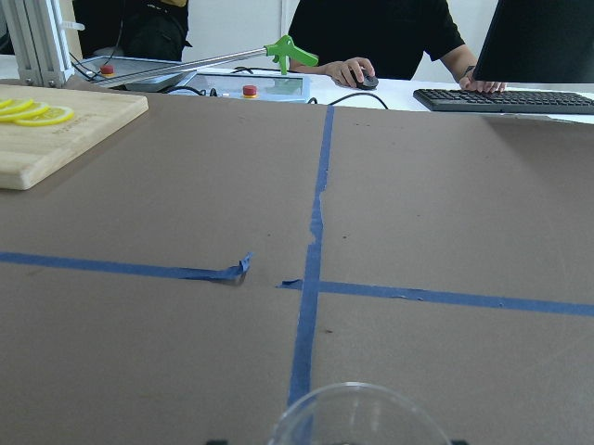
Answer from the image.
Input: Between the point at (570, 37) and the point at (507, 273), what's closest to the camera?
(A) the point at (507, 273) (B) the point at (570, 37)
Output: A
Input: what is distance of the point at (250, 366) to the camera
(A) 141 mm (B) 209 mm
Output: B
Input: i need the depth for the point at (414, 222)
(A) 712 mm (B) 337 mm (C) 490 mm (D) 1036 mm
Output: B
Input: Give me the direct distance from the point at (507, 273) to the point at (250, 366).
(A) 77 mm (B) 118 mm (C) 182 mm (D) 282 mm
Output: C
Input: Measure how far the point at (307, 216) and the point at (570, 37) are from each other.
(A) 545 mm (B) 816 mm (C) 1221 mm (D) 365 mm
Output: A
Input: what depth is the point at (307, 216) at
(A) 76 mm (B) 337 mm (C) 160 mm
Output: B
